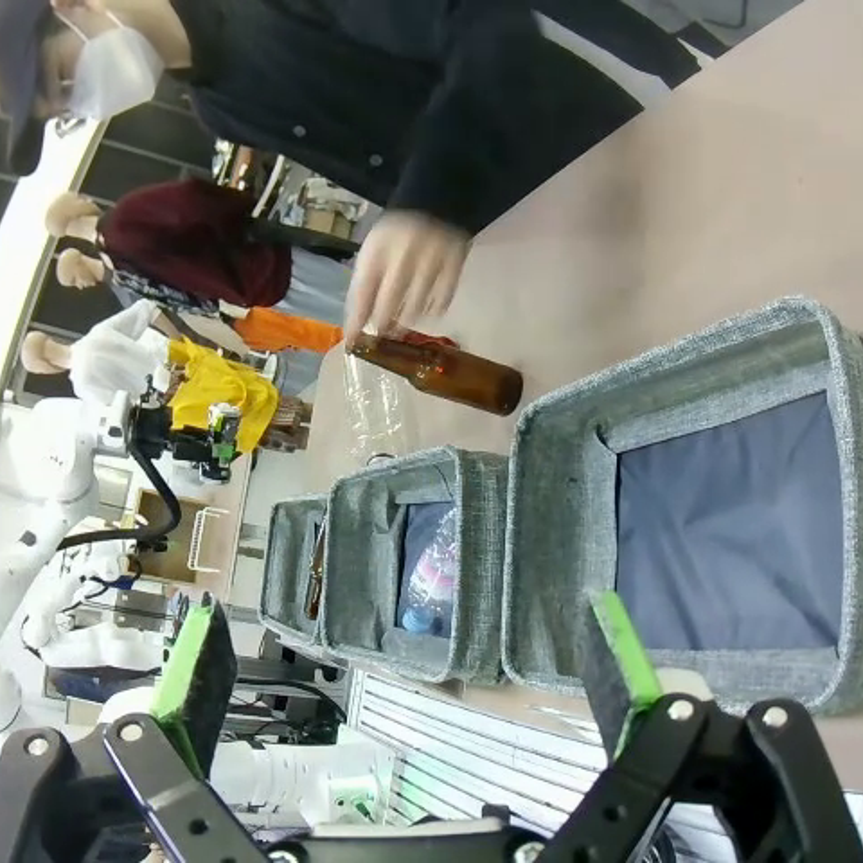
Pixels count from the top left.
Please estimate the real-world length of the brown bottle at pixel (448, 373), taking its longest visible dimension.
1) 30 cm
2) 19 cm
2
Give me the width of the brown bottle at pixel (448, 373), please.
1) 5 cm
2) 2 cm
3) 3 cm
1
